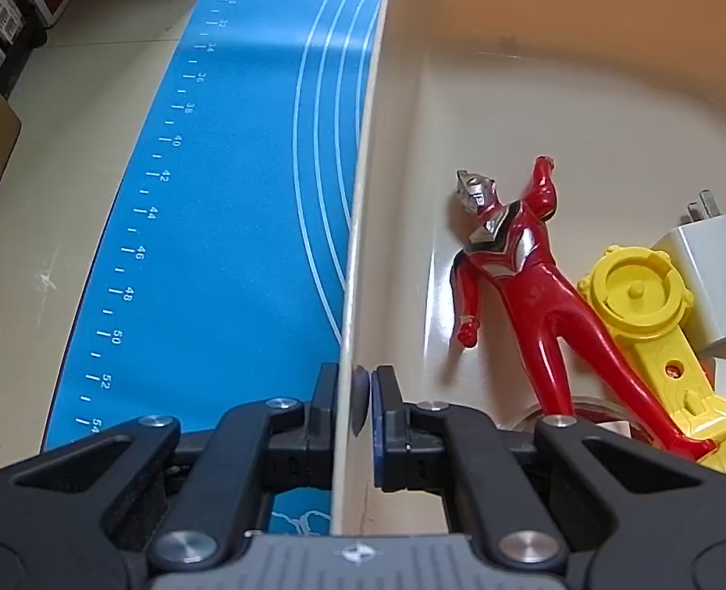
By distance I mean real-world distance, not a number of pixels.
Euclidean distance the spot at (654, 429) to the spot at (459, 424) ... 11.7 centimeters
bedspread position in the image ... bedspread not found
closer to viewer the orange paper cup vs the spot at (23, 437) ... not visible
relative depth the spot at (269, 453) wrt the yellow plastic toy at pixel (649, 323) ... -10.1 centimeters
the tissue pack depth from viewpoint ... can't see any tissue pack
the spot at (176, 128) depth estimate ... 26.6 centimeters
